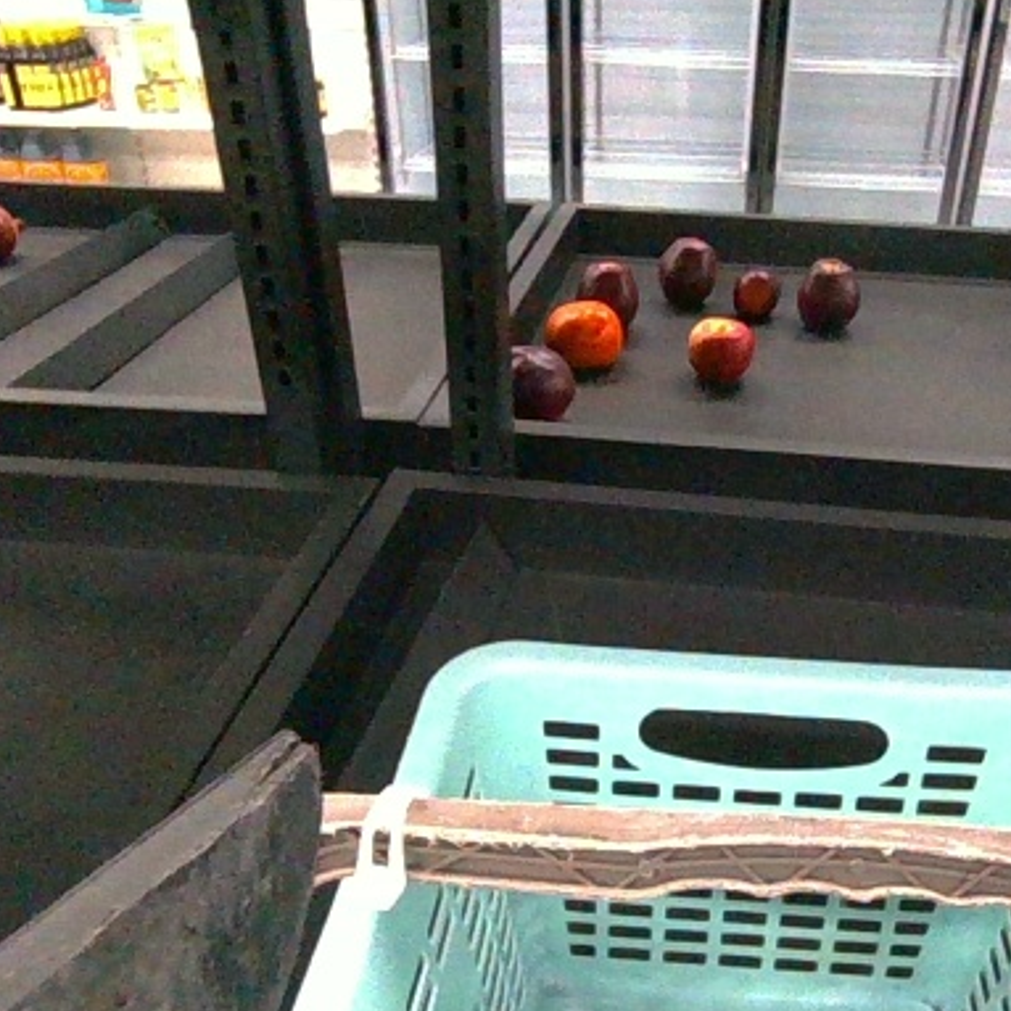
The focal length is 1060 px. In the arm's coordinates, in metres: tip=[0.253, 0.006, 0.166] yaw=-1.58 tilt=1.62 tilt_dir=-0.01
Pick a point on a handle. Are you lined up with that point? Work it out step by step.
Handle: pixel (756, 853)
Going straight down, the gripper lands: below the image
Offset right in the image ≈ 0.016 m
Offset up in the image ≈ 0.085 m
Image right, in the arm's axes = (cos(yaw), sin(yaw)) = (cos(-1.58), sin(-1.58)) = (-0.009, -1.000)
Image up, in the arm's axes = (-sin(yaw), cos(yaw)) = (1.000, -0.009)
Move = offset right × image right + offset up × image up = 0.016 × (-0.009, -1.000) + 0.085 × (1.000, -0.009) = (0.085, -0.017) m
Target = tip + move = (0.253, 0.006) + (0.085, -0.017) = (0.338, -0.011) m
Length of the move = √(0.085² + (-0.017)²) = 0.087 m
Lined up (within 0.02 m)? 0.087 ≥ 0.02, so no
